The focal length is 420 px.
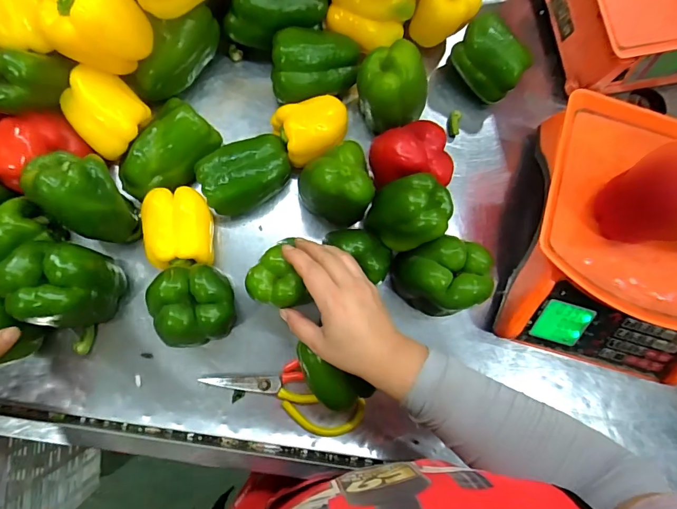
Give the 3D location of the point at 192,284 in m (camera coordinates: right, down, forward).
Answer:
(-0.145, 0.030, 0.413)

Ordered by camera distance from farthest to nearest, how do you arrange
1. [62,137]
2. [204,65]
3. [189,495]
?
1. [189,495]
2. [204,65]
3. [62,137]

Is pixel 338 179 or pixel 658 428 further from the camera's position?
pixel 658 428

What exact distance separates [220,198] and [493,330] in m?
0.364

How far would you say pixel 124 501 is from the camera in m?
1.197

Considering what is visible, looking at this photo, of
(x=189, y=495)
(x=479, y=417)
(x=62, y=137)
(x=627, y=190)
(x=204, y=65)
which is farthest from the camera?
(x=189, y=495)

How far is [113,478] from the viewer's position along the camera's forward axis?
1.193m

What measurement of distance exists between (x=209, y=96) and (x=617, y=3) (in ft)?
1.598

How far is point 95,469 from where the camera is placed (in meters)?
1.126

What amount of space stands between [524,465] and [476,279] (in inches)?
6.75

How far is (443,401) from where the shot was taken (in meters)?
0.367

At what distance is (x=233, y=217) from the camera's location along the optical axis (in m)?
0.522

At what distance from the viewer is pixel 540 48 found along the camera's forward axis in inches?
23.75

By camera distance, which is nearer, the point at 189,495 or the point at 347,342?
the point at 347,342

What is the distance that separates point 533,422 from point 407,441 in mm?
197

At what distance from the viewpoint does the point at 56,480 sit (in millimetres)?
969

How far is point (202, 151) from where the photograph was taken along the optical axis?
19.06 inches

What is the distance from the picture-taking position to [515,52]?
1.609ft

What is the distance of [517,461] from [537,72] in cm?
50.4

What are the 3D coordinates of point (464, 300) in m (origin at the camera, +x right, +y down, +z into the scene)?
(0.131, 0.047, 0.435)

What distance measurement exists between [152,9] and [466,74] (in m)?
0.367

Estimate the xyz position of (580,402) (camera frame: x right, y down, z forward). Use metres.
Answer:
(0.313, 0.191, 0.540)
